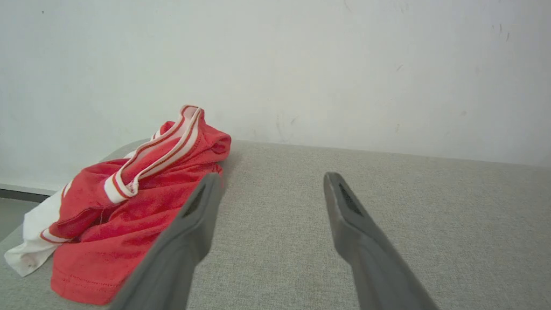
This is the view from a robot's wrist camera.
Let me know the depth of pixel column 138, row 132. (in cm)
68.3
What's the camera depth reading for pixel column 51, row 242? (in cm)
24.3
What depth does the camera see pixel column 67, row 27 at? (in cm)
55.7
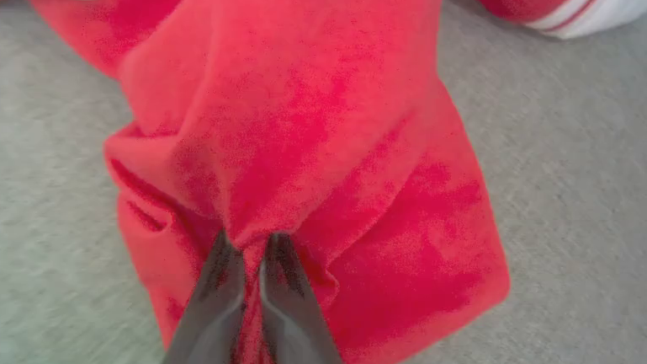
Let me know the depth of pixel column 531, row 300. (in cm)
14.7
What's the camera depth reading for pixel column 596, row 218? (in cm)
17.1
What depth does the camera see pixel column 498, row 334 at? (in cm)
13.9
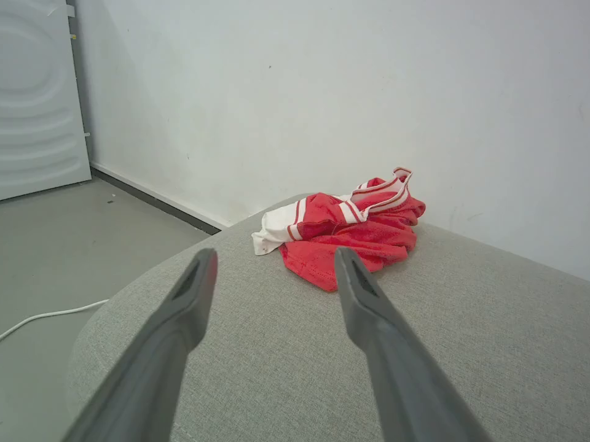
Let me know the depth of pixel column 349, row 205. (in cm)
35.9
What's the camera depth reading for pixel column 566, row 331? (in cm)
30.1
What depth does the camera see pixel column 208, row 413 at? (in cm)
21.5
